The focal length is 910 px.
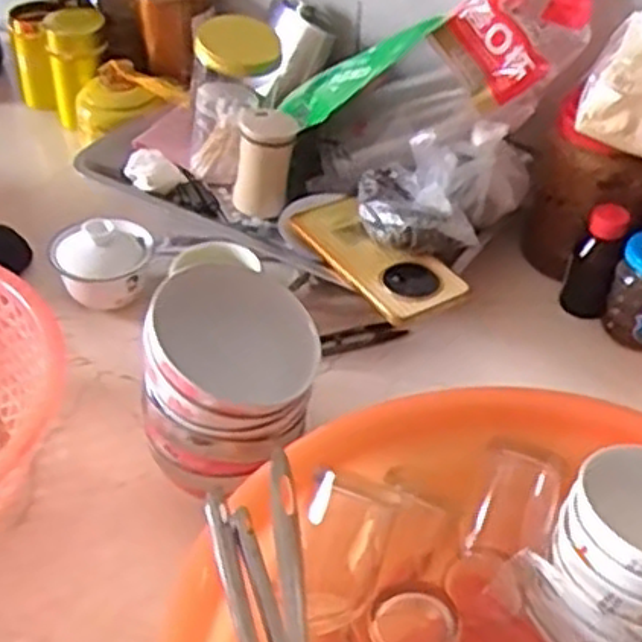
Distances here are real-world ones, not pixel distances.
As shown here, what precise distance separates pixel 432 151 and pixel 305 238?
0.13m

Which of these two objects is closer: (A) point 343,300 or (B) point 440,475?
(B) point 440,475

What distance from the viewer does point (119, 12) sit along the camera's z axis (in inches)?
40.57

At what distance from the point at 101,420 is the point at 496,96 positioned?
1.397ft

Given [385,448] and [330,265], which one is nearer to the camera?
[385,448]

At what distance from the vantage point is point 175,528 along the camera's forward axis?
2.047 ft

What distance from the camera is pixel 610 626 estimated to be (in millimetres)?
486

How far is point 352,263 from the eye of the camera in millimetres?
775

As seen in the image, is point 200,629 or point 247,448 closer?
point 200,629

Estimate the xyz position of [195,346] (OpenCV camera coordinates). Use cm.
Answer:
(-8.2, 1.6, 59.0)

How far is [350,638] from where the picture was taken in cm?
51.0

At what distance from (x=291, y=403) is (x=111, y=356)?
0.791ft

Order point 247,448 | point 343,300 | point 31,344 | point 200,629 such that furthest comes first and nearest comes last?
point 343,300 → point 31,344 → point 247,448 → point 200,629

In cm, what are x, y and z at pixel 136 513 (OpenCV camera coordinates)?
(-13.3, 13.8, 64.6)

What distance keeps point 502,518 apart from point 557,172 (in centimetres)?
36.5

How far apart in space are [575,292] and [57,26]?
611mm

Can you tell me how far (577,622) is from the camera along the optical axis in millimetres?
490

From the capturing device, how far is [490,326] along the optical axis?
85.6 centimetres

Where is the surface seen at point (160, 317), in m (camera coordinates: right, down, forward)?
(-0.104, -0.002, 0.587)

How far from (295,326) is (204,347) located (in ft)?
0.20

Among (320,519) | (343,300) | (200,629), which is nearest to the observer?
(200,629)

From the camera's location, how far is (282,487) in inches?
19.92

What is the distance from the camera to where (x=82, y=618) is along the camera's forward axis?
57.4 centimetres
